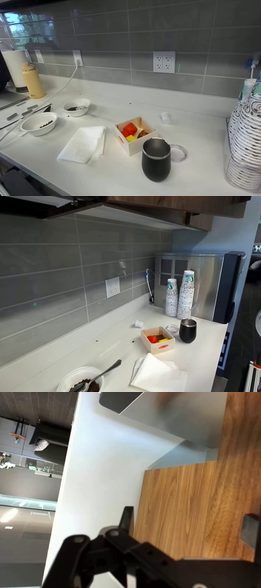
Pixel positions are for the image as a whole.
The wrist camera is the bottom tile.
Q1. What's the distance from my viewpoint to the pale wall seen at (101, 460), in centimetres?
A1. The distance from the camera to the pale wall seen at (101, 460) is 82.2 cm.

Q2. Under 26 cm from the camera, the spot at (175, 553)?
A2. No

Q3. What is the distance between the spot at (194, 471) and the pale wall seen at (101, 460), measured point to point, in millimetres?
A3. The distance of the spot at (194, 471) from the pale wall seen at (101, 460) is about 400 mm.

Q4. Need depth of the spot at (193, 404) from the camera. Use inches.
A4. From where the picture was taken, the spot at (193, 404) is about 21.7 in away.

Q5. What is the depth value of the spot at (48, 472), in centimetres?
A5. The z-distance from the camera to the spot at (48, 472) is 648.5 cm.

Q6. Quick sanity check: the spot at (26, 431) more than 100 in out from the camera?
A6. Yes

